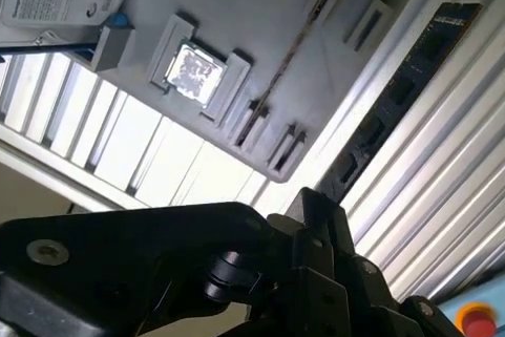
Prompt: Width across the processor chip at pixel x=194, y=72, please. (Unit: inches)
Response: It measures about 1.4 in.

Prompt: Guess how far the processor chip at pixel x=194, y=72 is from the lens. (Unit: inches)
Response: 12.1 in.

